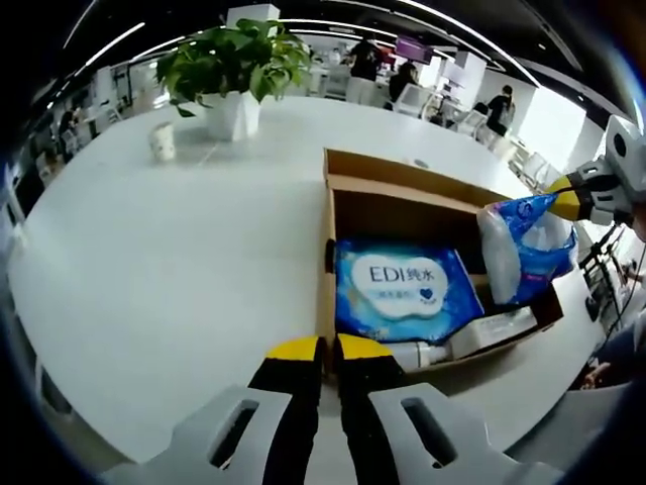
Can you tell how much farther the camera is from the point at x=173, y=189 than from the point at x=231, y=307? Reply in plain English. 0.105 m farther.
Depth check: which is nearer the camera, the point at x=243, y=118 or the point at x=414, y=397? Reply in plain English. Closer: the point at x=414, y=397
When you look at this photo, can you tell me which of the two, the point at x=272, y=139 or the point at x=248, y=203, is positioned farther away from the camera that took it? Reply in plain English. The point at x=272, y=139, by depth.
